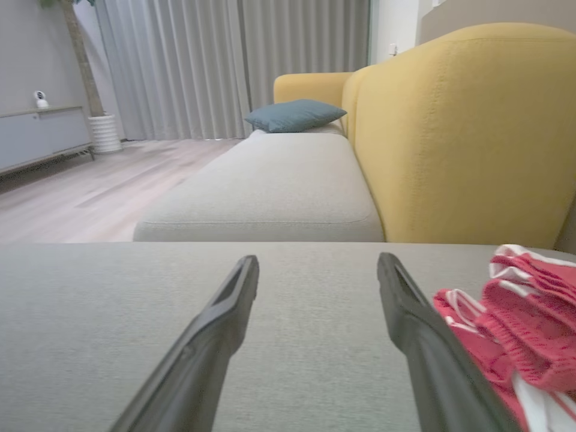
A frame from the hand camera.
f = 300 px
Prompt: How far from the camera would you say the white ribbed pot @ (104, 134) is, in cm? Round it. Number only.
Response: 320

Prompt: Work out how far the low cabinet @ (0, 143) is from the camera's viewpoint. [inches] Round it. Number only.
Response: 84

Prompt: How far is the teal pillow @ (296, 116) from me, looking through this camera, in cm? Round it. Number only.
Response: 168

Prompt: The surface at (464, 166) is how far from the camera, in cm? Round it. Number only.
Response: 47

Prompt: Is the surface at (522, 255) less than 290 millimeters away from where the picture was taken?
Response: Yes

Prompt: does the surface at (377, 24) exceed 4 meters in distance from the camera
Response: No

